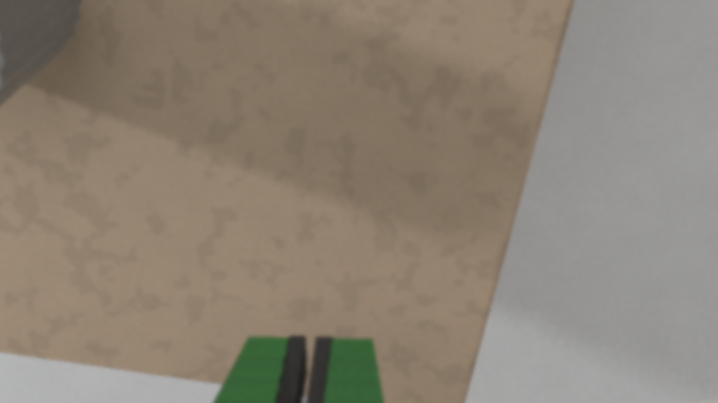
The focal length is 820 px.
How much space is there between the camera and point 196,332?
0.396 ft

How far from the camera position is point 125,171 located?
10.8 centimetres

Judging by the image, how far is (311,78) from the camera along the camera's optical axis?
99 millimetres

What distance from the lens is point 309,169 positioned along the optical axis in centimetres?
10.6

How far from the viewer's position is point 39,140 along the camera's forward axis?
0.348 feet

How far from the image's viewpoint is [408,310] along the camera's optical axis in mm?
116

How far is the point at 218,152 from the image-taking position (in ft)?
0.345

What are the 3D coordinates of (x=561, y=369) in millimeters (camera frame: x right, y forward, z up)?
(57, 233, -47)

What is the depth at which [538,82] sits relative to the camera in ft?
0.321

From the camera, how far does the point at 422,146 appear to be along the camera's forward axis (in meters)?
0.103
